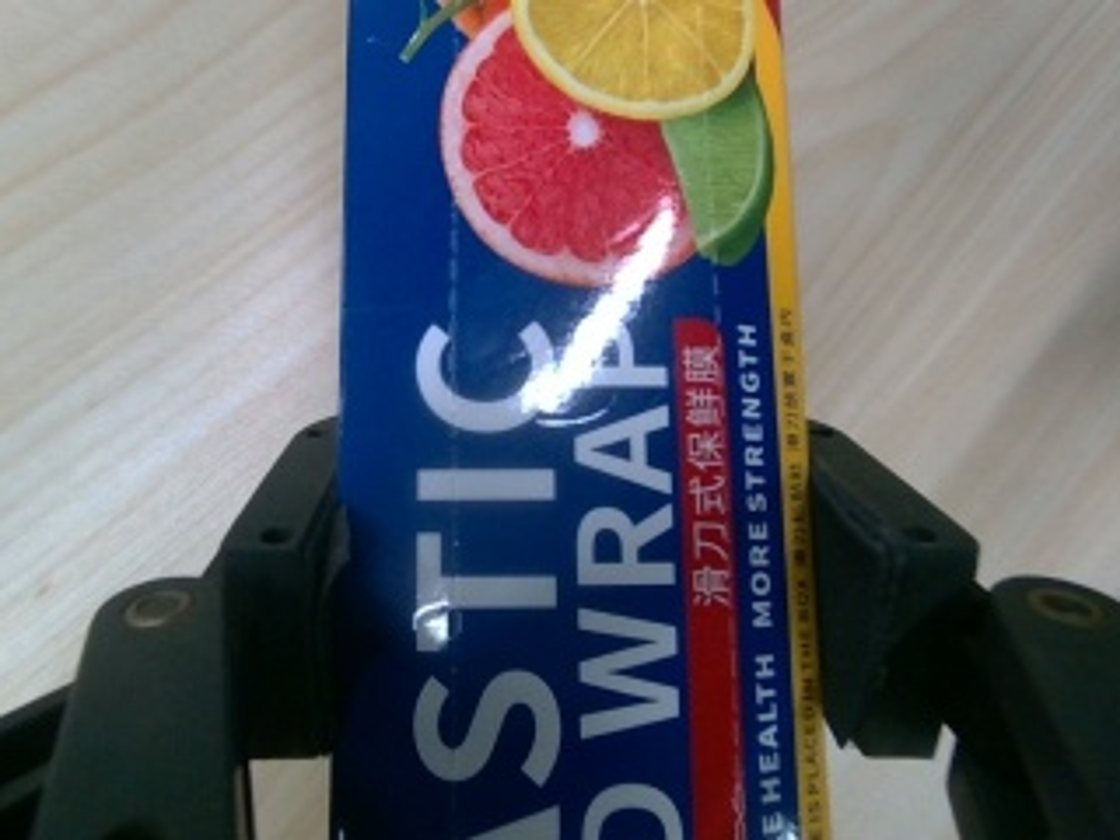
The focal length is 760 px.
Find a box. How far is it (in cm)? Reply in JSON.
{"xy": [575, 631], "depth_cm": 7.8}
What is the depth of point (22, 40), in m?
0.155
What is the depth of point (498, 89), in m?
0.087
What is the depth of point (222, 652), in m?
0.061
